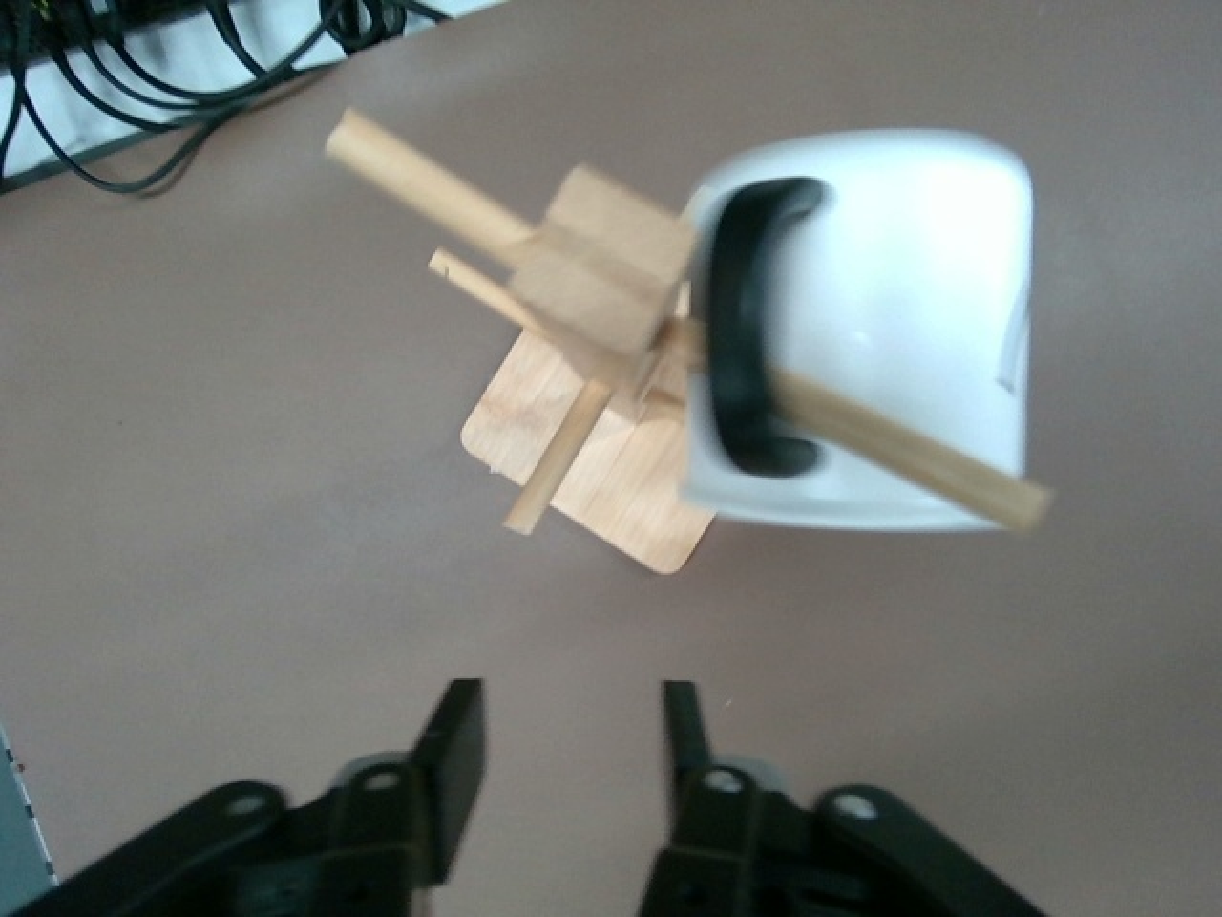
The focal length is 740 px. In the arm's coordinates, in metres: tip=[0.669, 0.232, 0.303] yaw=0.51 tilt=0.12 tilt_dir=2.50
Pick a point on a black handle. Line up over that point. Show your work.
Black handle: pixel (760, 209)
Going straight down, the gripper lands at: (626, 574)
Offset right in the image ≈ 0.043 m
Offset up in the image ≈ 0.111 m
Image right, in the arm's axes = (cos(yaw), sin(yaw)) = (cos(0.51), sin(0.51)) = (0.873, 0.488)
Image up, in the arm's axes = (-sin(yaw), cos(yaw)) = (-0.488, 0.873)
Move = offset right × image right + offset up × image up = 0.043 × (0.873, 0.488) + 0.111 × (-0.488, 0.873) = (-0.017, 0.118) m
Goal = tip + move = (0.669, 0.232) + (-0.017, 0.118) = (0.652, 0.350) m
Distance to move = √((-0.017)² + 0.118²) = 0.119 m
Lined up before the move (within 0.02 m)? 0.119 ≥ 0.02, so no
